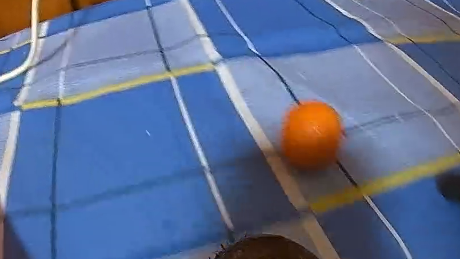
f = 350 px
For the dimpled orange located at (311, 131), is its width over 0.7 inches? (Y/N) Y
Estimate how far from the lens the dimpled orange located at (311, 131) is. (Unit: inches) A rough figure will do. 7
